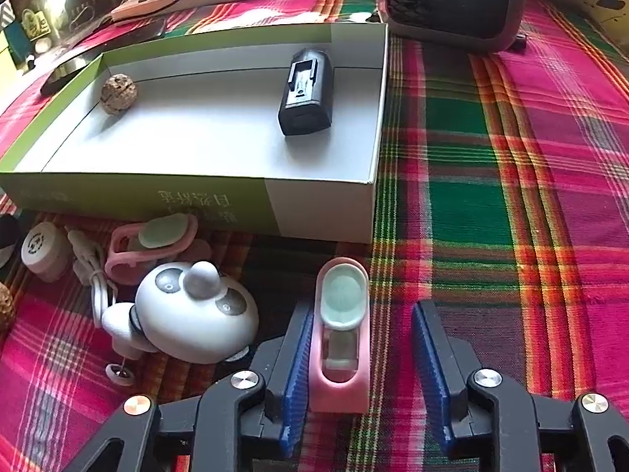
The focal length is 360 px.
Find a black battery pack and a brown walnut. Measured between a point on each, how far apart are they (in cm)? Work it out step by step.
Black battery pack: pixel (306, 99), depth ~ 17.9 cm
Brown walnut: pixel (118, 93), depth ~ 20.2 cm
Gap in the image plane ~ 14.5 cm
Depth gap = 20.2 - 17.9 = 2.3 cm
Distance = sqrt(gap in the image plane**2 + depth gap**2) = sqrt(14.5**2 + 2.3**2) = 14.7 cm
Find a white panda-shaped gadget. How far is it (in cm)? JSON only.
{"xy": [196, 313], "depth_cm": 10.6}
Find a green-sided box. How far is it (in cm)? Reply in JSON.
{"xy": [140, 195], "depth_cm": 13.3}
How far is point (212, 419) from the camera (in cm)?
6.3
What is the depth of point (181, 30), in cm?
32.3
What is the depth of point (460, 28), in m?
0.241
